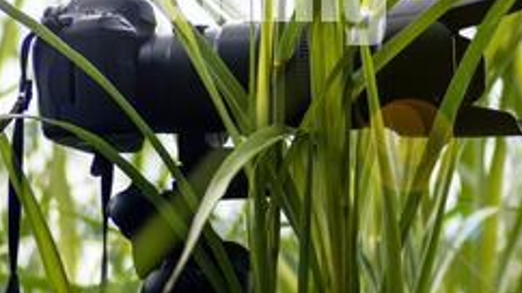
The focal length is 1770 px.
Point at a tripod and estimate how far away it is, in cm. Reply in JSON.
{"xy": [190, 289], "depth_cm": 126.6}
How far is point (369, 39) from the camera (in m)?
1.22
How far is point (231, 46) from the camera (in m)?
1.31
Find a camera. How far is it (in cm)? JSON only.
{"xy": [238, 44], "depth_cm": 131.0}
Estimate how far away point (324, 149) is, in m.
1.24
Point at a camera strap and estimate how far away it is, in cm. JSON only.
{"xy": [14, 276], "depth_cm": 111.2}
